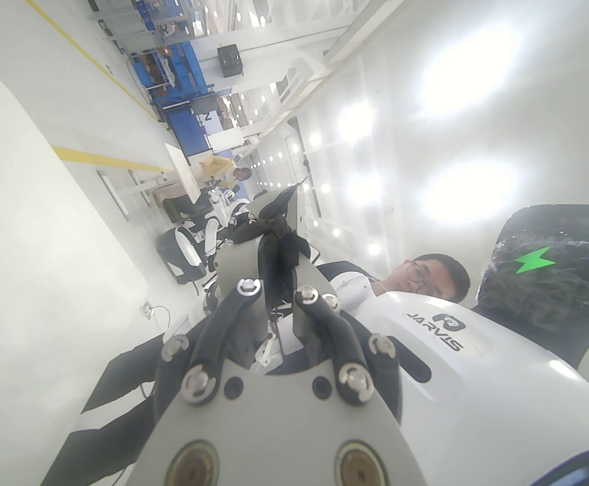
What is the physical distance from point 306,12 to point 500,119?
394.0 cm

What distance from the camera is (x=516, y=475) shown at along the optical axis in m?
0.172

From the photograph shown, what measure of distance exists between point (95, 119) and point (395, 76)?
4616 mm

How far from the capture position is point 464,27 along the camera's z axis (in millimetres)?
2860

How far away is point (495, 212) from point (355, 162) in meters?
2.709

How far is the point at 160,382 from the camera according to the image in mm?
66

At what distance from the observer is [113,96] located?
2781mm

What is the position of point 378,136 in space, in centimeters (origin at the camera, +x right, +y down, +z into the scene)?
(196.5, -215.7, 422.9)

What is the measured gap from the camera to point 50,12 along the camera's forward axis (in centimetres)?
204.1

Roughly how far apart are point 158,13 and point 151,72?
103.2 cm

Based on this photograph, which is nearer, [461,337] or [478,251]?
[461,337]

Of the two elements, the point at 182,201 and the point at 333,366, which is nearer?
the point at 333,366

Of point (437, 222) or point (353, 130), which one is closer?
point (437, 222)

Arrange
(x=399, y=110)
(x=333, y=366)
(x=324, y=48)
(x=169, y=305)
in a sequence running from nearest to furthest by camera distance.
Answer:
(x=333, y=366) < (x=169, y=305) < (x=399, y=110) < (x=324, y=48)

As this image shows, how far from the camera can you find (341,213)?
563.6 centimetres

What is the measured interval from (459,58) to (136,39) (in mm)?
5305

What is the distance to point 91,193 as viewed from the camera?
63.42 inches

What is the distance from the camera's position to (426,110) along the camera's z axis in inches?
135.59

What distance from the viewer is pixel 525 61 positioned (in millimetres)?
2506

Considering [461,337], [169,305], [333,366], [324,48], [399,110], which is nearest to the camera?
[333,366]

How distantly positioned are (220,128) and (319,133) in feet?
9.104

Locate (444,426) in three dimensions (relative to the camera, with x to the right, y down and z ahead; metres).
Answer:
(0.163, 0.186, 0.207)

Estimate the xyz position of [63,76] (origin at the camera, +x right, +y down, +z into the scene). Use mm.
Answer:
(-1986, -1488, 1850)
